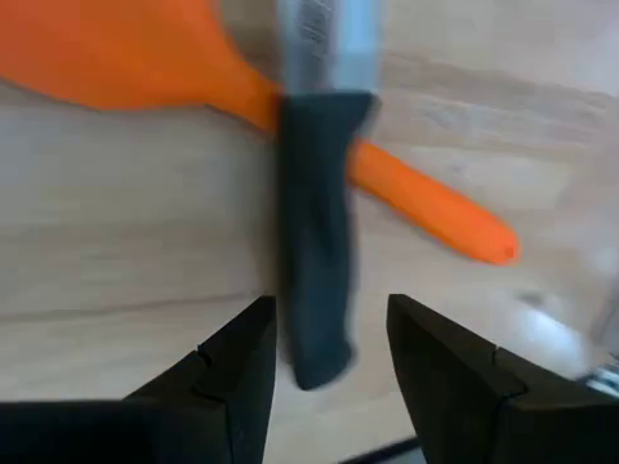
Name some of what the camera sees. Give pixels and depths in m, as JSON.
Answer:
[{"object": "orange spatula", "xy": [106, 52], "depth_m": 0.073}, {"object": "black-handled knife", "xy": [314, 258], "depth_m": 0.118}]

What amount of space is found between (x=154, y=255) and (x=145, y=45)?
49mm

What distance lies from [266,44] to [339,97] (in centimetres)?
2.0

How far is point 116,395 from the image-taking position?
0.117m

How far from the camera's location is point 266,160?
104 millimetres

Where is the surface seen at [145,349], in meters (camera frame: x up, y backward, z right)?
(-0.033, -0.115, -0.046)

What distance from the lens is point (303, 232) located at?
0.112 meters

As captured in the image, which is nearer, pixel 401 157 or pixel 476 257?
pixel 401 157

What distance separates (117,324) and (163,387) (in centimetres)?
5.4

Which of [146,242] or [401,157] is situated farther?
[401,157]

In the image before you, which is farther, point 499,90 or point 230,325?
point 499,90

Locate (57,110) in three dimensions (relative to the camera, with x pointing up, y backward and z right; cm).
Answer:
(2.4, -7.8, -4.9)

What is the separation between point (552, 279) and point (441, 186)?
0.378 feet

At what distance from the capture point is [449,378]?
0.072 m

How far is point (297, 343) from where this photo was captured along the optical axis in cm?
13.4

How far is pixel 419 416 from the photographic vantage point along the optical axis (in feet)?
0.281

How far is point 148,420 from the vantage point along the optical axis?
36 mm

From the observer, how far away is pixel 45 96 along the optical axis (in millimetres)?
76
